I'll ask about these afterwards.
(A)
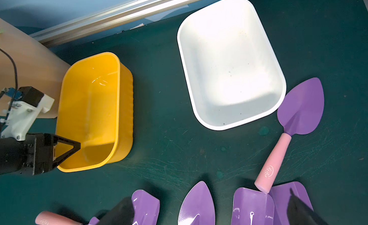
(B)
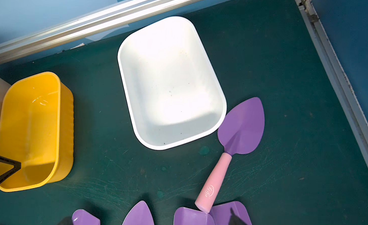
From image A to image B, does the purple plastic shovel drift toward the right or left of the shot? left
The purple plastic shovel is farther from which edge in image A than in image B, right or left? left
